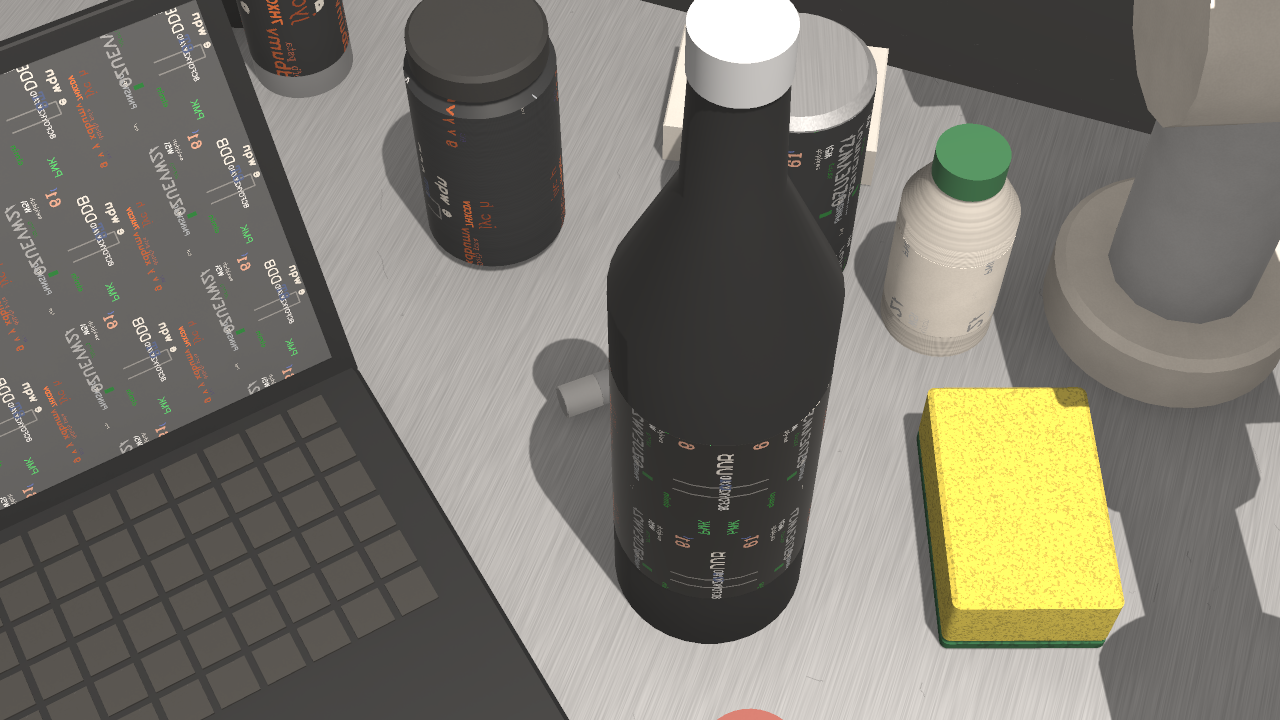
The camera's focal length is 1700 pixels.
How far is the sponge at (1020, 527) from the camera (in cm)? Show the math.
Physical size ≈ 10.5 cm
Edge pixels: (1005, 388), (1034, 647)
Apparent size = √((1034 - 1005)² + (647 - 388)²) = 261 px
Depth = focal length × physical size / apparent size = 1700 × 10.5 / 261 = 68.4 cm
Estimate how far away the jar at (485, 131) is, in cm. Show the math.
Physical size ≈ 6.2 cm
Edge pixels: (414, 135), (560, 127)
Apparent size = √((560 - 414)² + (135 - 127)²) = 146 px
Depth = focal length × physical size / apparent size = 1700 × 6.2 / 146 = 72.2 cm
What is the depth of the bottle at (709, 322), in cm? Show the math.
Physical size ≈ 7.2 cm
Edge pixels: (608, 322), (840, 322)
Apparent size = 840 - 608 = 232 px
Depth = focal length × physical size / apparent size = 1700 × 7.2 / 232 = 52.8 cm
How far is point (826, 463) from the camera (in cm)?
72.1
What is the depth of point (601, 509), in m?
0.708
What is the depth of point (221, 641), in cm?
66.1
